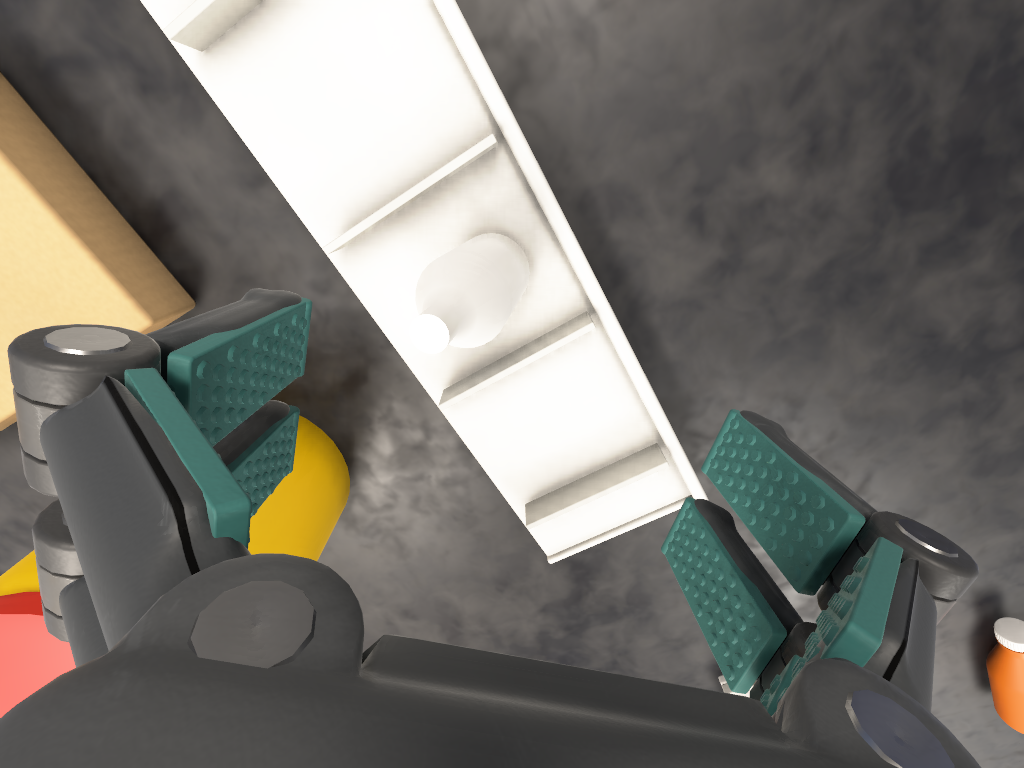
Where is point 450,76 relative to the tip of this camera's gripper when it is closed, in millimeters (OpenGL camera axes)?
(-42, 229, -190)

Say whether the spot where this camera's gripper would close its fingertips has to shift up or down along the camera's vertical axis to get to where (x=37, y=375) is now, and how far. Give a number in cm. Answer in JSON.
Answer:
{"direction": "up", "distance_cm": 1.6}

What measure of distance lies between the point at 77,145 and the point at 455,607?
57.2 cm

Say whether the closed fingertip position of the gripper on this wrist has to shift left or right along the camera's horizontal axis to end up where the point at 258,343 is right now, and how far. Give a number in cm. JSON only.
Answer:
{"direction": "left", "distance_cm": 4.8}

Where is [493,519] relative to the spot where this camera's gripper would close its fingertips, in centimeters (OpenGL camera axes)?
(-1.9, -13.5, -38.0)

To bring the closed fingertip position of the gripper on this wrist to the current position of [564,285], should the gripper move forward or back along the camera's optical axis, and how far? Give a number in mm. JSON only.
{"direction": "forward", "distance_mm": 250}

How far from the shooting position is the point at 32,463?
0.064 meters

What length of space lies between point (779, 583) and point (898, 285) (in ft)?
1.167

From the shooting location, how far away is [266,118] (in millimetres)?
329

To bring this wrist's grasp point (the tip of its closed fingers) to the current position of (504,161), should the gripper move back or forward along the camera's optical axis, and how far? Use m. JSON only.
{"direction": "forward", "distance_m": 0.212}

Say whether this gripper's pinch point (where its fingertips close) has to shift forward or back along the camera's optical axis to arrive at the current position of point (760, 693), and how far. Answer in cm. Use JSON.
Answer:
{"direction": "back", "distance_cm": 3.0}

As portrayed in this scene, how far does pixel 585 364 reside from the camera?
1.337 ft

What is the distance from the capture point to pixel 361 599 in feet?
1.836

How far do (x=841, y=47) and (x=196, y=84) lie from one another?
47.0cm

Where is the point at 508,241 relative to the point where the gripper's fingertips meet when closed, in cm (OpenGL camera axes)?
(-0.1, 12.2, -21.7)

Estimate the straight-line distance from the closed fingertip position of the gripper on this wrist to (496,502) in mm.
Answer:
387

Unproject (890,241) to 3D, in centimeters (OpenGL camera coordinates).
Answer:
(31.7, 11.9, -38.5)

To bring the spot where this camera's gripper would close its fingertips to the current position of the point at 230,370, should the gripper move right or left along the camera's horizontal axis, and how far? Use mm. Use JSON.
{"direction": "left", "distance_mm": 49}

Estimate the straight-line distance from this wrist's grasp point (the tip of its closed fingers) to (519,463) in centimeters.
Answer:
32.9

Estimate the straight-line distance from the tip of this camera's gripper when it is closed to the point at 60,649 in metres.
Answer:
0.292
